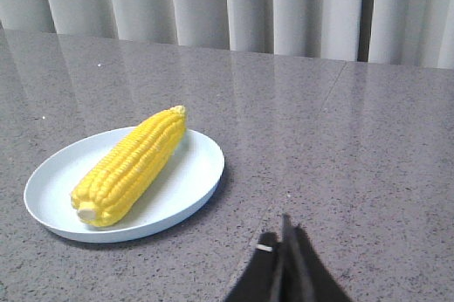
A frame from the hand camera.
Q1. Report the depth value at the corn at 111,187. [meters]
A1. 0.361 m

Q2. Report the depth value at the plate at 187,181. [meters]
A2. 0.435 m

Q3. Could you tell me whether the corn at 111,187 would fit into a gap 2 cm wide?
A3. no

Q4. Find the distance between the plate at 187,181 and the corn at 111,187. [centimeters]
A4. 8.8 cm

